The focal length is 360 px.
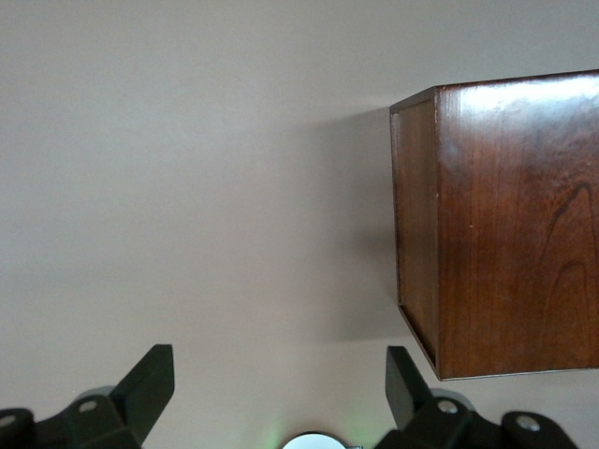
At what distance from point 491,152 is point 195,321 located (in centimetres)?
54.7

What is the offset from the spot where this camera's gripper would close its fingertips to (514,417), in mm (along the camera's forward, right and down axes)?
(-66, 68, -11)

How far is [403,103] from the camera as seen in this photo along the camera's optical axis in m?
0.492

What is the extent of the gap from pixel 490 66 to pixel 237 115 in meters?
0.404

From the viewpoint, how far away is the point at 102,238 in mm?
630

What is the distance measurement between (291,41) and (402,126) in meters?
0.219

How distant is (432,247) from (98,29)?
58.7 cm

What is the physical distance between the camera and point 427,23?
1.795 ft

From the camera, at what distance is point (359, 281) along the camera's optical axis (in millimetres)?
640

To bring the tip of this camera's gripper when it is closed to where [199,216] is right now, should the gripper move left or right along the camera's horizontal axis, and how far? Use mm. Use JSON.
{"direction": "left", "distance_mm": 165}

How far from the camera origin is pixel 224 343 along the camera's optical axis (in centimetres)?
67.2

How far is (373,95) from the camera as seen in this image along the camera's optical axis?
1.873 ft

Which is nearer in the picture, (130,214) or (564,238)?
(564,238)

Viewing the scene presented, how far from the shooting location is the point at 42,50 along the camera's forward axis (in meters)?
0.564

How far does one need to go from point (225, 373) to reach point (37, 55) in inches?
24.46

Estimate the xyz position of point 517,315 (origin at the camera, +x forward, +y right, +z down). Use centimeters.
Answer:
(42.2, 25.2, 10.2)

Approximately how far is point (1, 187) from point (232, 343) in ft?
1.574

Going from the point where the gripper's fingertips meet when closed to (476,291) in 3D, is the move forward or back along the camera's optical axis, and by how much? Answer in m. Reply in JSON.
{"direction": "forward", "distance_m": 0.252}

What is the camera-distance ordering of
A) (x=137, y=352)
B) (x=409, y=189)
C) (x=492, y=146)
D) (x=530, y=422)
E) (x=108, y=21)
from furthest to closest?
(x=137, y=352) > (x=108, y=21) > (x=409, y=189) > (x=492, y=146) > (x=530, y=422)

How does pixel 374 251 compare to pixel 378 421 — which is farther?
pixel 378 421

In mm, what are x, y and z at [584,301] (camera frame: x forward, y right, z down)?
(417, 327, 85)

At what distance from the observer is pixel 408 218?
0.524m

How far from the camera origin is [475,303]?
420 millimetres

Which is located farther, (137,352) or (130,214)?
(137,352)

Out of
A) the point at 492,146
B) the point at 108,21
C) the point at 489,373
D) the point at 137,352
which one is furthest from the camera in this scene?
the point at 137,352

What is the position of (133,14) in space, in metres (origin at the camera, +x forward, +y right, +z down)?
(0.550, -0.259, -0.328)

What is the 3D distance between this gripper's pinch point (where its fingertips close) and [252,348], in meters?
0.540
